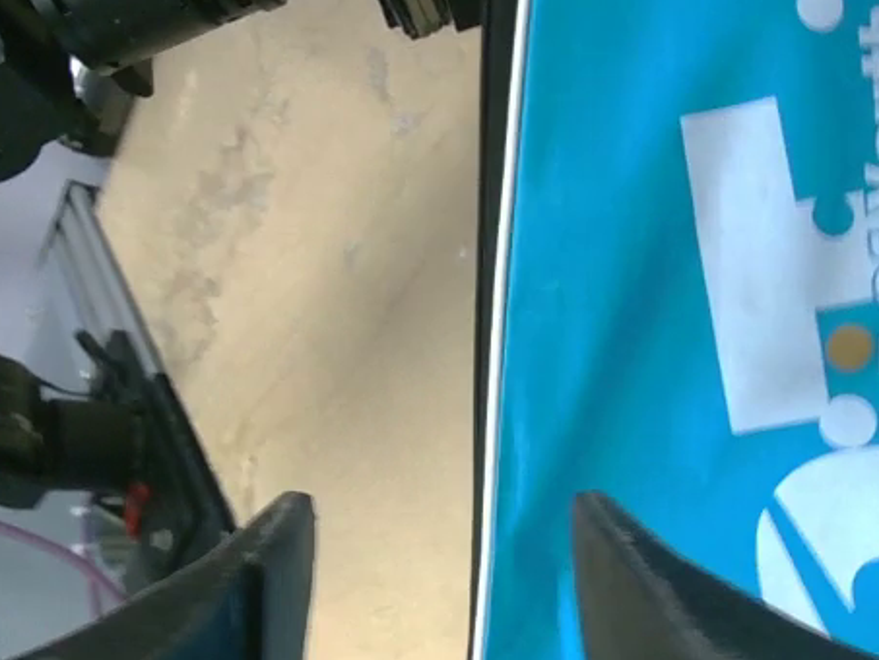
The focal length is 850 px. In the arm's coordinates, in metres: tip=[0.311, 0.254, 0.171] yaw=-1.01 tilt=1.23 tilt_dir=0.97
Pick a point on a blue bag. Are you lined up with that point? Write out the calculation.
Blue bag: at (856, 344)
Going straight down, the gripper lands at: (768, 516)
Gap right in the image ≈ 0.023 m
Gap up in the image ≈ 0.046 m
Image right, in the arm's axes = (cos(yaw), sin(yaw)) = (cos(-1.01), sin(-1.01)) = (0.532, -0.847)
Image up, in the arm's axes = (-sin(yaw), cos(yaw)) = (0.847, 0.532)
Move = gap right · image right + gap up · image up = 0.023 · (0.532, -0.847) + 0.046 · (0.847, 0.532) = (0.051, 0.005) m
New position = tip + move = (0.311, 0.254) + (0.051, 0.005) = (0.362, 0.259) m
Length of the move = √(0.051² + 0.005²) = 0.051 m
Lined up (within 0.02 m)? 0.051 ≥ 0.02, so no
